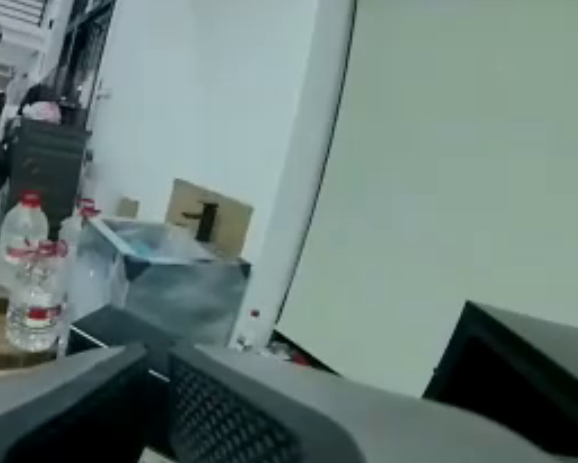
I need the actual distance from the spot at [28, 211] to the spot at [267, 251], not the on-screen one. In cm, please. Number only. 124.7
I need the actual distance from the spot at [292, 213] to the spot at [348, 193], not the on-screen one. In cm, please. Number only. 23.1
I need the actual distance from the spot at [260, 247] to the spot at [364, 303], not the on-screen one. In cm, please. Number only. 43.2
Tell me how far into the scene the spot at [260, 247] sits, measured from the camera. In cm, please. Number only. 134.8
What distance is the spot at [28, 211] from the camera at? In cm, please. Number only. 141.0
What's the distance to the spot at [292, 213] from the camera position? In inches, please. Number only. 55.4
